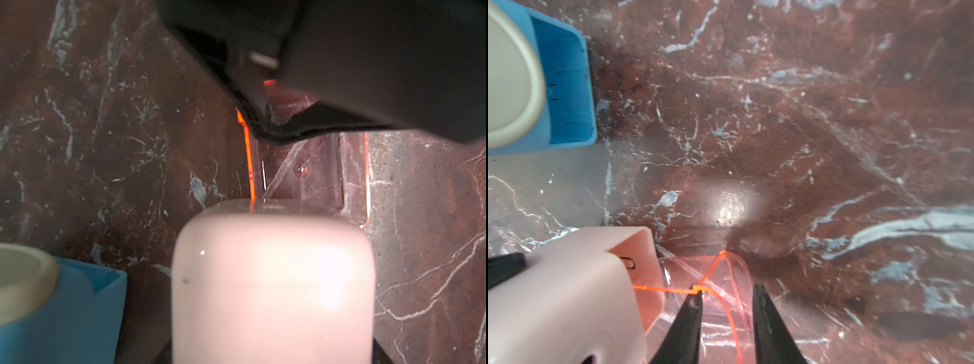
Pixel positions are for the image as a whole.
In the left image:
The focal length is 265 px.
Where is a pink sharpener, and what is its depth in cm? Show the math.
Position in the image: (273, 295)
Edges: (171, 310), (373, 310)
Size in the image = 373 - 171 = 202 px
Actual size ≈ 5.0 cm
Depth = focal length · actual size / size in the image = 265 · 5.0 / 202 = 6.6 cm
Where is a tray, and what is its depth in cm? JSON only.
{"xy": [310, 170], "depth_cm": 14.2}
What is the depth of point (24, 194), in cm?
14.3
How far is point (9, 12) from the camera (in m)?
0.141
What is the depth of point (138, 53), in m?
0.142
